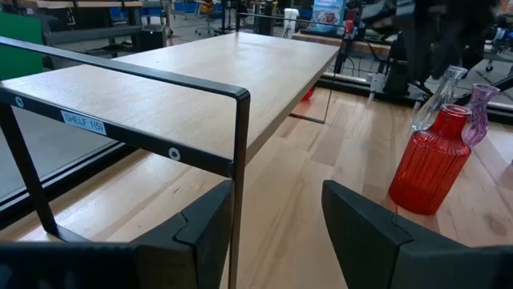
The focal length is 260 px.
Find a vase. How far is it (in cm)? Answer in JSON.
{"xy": [437, 152], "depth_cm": 27.8}
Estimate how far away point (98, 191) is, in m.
0.30
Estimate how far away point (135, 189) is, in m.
0.31
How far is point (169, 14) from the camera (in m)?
4.10
